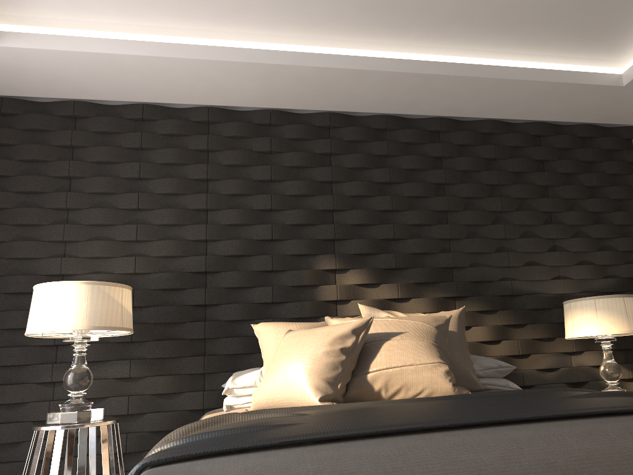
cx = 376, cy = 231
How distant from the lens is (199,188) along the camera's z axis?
11.3ft

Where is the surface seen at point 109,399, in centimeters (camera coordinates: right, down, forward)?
(-149, 93, 303)

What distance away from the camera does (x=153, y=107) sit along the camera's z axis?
137 inches

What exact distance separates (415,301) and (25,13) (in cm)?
273

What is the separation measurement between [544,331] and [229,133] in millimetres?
2477

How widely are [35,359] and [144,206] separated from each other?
1032mm

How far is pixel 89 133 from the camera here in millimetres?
3369

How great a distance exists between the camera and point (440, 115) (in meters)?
4.02

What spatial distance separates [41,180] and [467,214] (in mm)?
2683

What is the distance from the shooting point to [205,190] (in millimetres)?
3463

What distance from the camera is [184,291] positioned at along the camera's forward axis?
326cm

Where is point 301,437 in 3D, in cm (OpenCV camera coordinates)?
(-19, 53, 140)

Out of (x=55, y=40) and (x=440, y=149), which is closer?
(x=55, y=40)

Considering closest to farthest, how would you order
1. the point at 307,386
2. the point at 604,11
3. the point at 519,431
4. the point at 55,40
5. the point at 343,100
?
the point at 519,431 → the point at 307,386 → the point at 55,40 → the point at 604,11 → the point at 343,100

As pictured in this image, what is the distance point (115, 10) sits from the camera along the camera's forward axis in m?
2.88

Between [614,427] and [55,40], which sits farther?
[55,40]

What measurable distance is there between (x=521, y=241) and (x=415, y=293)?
872mm

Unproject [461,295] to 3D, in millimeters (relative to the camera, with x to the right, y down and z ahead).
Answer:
(565, 420, 3610)

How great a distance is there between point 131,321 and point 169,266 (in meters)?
0.64

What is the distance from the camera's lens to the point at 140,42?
9.81 feet

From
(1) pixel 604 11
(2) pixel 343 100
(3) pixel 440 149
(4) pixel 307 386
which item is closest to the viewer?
(4) pixel 307 386

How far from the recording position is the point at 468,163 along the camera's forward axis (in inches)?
152

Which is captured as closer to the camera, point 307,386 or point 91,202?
point 307,386
